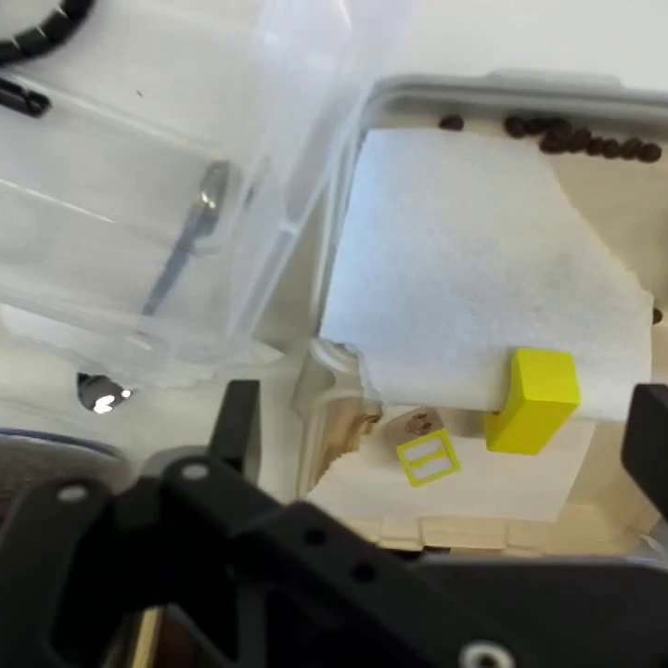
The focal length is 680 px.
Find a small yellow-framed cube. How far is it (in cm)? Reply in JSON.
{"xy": [429, 456], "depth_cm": 41.7}
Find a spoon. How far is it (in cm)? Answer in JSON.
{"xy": [182, 241], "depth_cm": 34.1}
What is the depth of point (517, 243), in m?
0.332
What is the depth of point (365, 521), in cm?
45.3
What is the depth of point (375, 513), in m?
0.451
